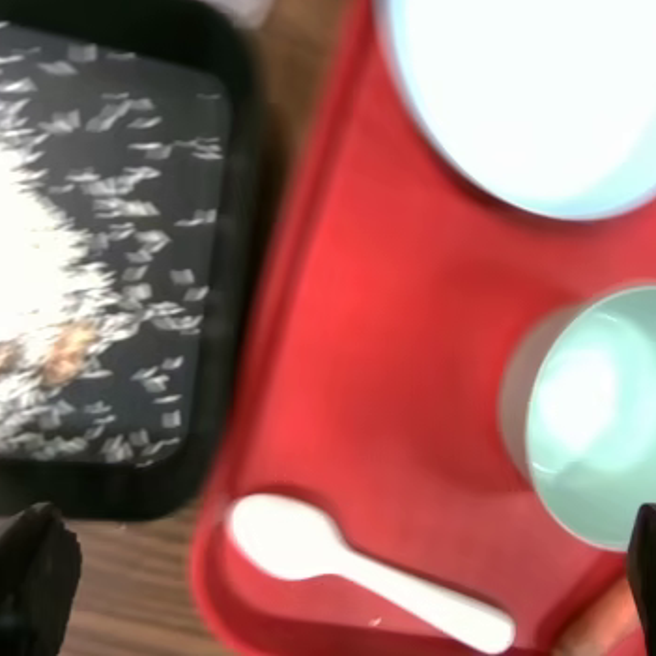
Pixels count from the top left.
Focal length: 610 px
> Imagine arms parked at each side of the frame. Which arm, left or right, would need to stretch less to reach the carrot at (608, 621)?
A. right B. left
A
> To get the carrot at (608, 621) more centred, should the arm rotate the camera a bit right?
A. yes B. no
A
